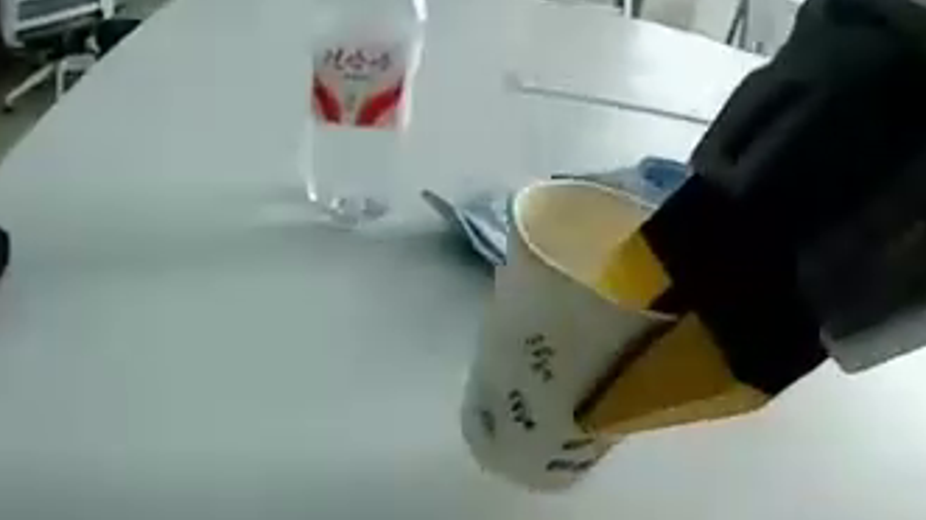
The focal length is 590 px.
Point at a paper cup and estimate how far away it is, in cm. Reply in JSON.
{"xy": [558, 334], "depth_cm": 14.3}
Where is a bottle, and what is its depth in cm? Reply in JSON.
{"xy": [370, 32], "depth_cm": 23.4}
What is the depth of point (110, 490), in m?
0.163
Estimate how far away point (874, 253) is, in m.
0.101
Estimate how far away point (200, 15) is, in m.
0.561
